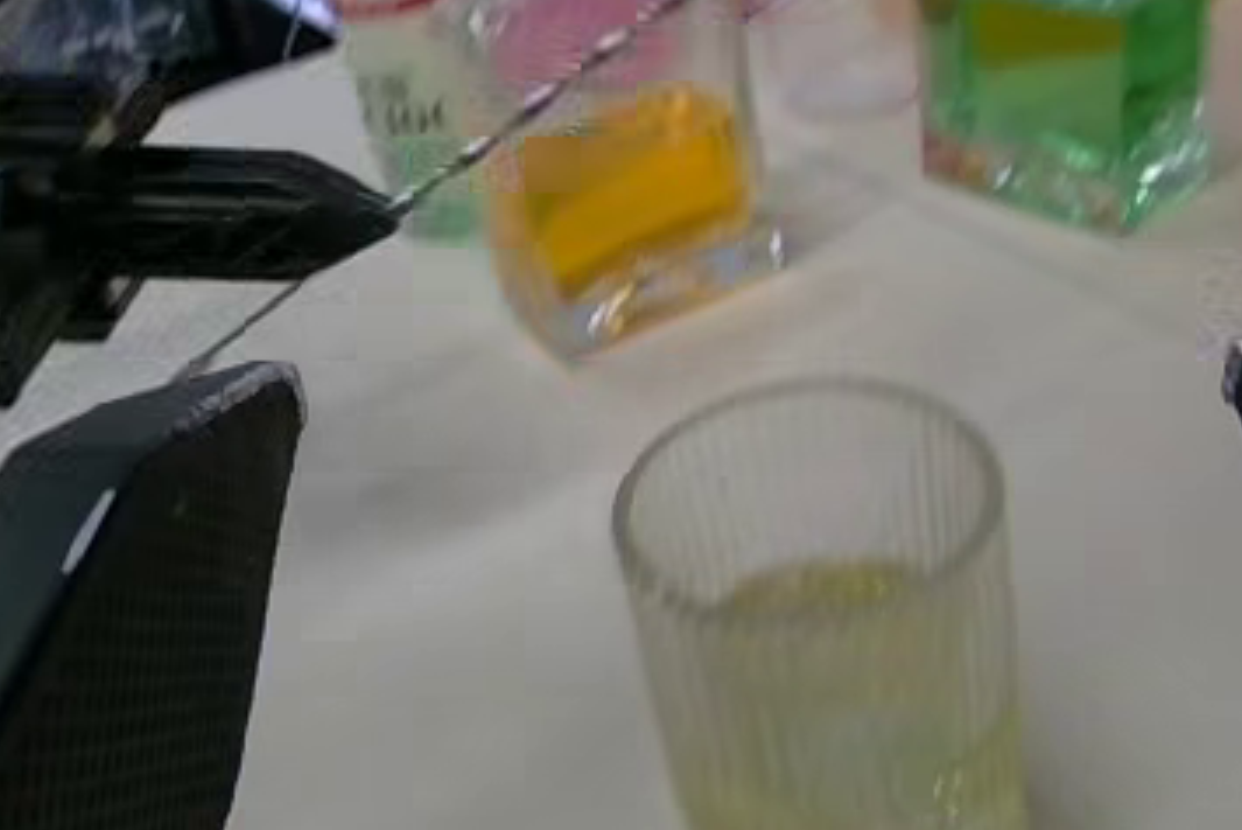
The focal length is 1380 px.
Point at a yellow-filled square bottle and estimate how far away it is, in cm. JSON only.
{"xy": [1068, 22], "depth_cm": 45.2}
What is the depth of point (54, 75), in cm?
33.5
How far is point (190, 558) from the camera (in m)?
0.08
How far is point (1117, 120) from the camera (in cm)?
45.3
